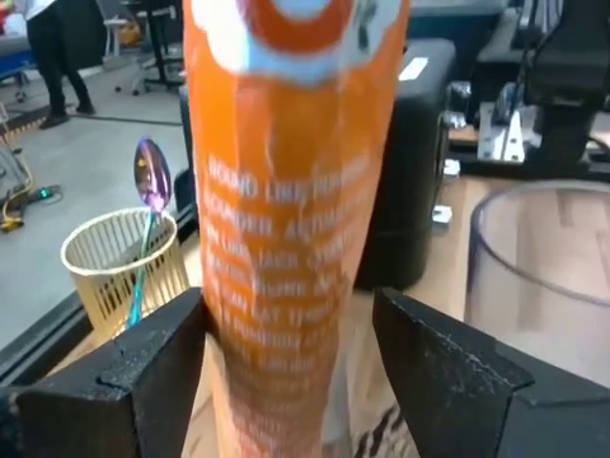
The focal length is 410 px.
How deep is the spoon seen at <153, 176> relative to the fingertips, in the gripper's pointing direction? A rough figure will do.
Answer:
Close to 20 centimetres.
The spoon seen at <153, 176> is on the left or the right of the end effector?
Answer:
For the spoon seen at <153, 176>, it's left.
